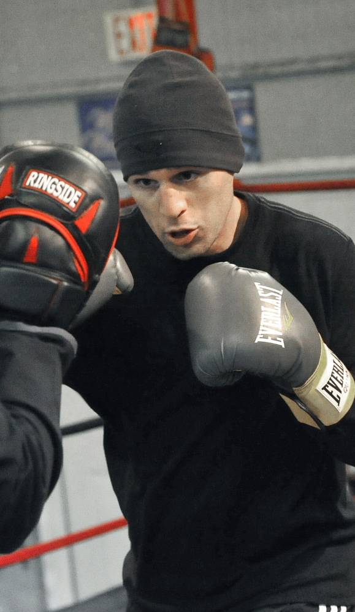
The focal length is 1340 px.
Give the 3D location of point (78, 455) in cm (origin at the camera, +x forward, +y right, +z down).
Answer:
(682, -50, 76)

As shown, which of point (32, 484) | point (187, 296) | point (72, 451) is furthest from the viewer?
point (72, 451)

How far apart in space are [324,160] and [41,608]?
12.4ft

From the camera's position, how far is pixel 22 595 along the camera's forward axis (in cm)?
618

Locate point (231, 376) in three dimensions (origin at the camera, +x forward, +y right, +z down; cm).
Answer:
(171, 7, 9)

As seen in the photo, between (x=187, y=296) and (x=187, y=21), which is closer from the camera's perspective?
(x=187, y=296)

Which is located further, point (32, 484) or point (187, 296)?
point (187, 296)

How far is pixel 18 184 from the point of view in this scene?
1.34 meters

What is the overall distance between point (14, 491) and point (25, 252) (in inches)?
10.6

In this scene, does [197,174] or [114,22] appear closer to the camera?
[197,174]

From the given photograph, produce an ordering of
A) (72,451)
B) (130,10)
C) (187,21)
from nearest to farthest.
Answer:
(187,21), (72,451), (130,10)

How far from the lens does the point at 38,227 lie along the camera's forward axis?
1.28m

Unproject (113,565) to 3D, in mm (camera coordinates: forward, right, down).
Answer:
(6828, -327, 1318)

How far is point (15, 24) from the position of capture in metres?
8.67

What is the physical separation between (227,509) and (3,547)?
706 mm

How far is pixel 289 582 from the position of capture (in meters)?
1.79

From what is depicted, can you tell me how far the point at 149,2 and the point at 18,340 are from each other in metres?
7.82

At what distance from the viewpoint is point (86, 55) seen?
8797 mm

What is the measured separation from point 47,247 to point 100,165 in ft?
0.62

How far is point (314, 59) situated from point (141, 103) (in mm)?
7310

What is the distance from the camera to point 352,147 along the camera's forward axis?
9016 millimetres

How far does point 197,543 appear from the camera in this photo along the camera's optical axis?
1.86 metres

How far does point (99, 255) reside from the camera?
1.37 metres
